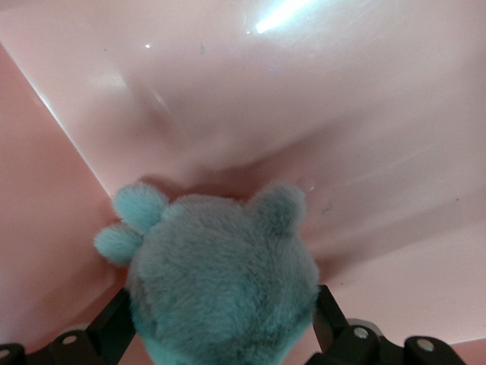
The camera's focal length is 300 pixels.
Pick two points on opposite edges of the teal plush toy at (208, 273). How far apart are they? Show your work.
Actual size ≈ 8.6 cm
Edge pixels: (128, 273), (318, 273)
Size in pixels = 318 − 128 = 190 px
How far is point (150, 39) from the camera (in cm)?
13.2
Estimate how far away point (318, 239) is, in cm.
16.9
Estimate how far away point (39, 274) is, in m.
0.13
